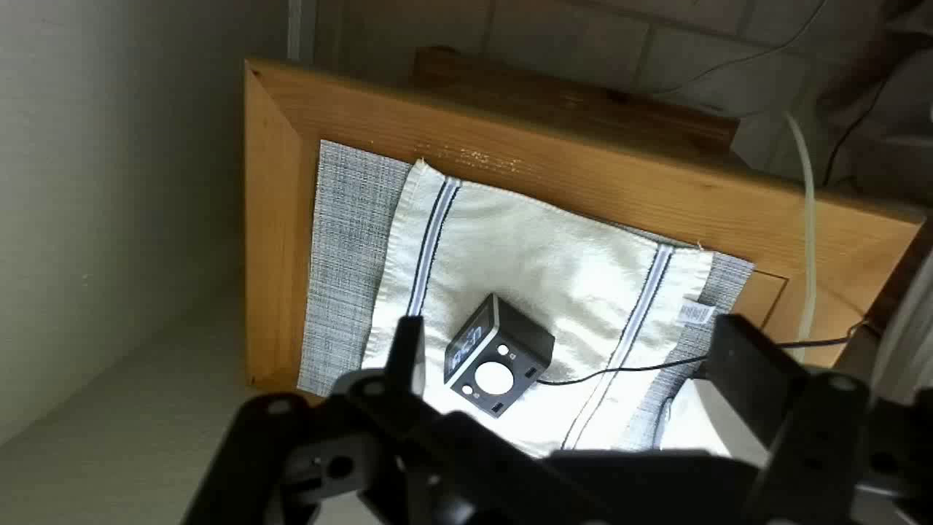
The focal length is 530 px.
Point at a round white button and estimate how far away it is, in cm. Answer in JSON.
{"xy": [493, 376], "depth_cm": 53.8}
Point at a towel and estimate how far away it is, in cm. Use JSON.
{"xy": [603, 283], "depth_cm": 54.5}
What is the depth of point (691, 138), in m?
0.988
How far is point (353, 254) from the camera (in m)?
0.593
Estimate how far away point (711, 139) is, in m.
0.999
